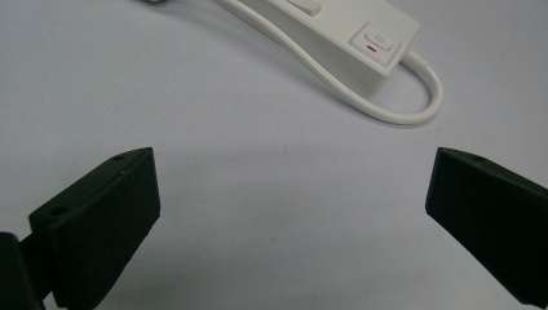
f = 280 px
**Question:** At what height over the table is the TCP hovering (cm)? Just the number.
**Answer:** 2.8

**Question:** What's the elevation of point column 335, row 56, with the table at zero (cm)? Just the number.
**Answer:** 1.6

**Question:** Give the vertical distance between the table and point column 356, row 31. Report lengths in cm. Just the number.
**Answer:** 2.4

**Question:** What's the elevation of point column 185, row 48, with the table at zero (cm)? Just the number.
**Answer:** 0.0

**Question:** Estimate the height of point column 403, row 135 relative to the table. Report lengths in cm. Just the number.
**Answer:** 0.0

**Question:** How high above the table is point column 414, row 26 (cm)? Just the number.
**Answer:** 2.3

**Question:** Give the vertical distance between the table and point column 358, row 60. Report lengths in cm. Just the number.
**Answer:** 2.1

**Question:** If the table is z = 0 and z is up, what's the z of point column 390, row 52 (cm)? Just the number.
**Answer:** 2.5

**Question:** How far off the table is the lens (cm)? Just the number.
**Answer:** 12.2

